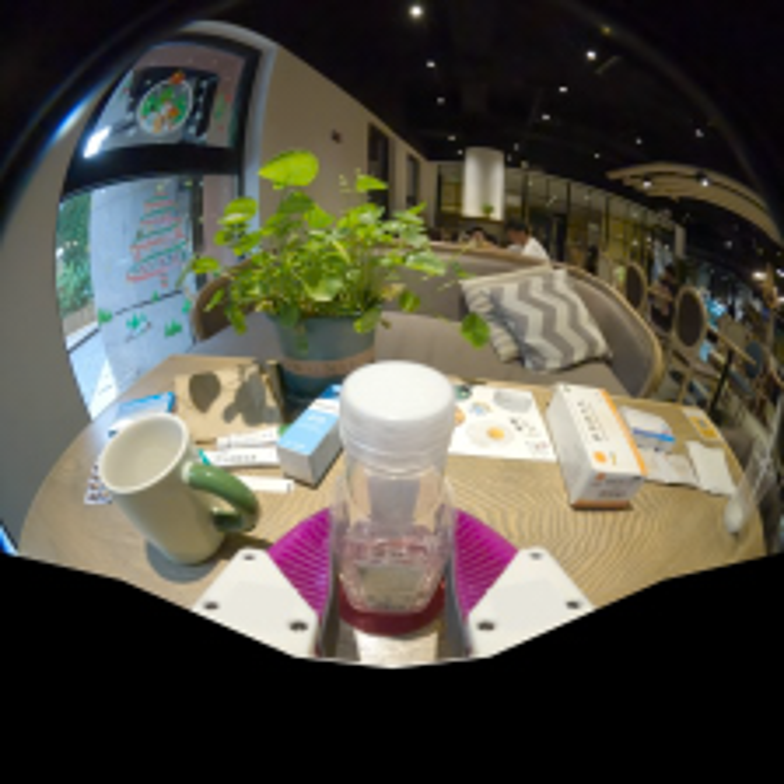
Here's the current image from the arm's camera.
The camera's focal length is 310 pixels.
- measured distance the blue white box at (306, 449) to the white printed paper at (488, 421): 21.9 cm
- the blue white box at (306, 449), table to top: 4.3 cm
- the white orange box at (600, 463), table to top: 5.4 cm
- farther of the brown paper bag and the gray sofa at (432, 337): the gray sofa
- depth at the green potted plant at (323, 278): 27.3 cm
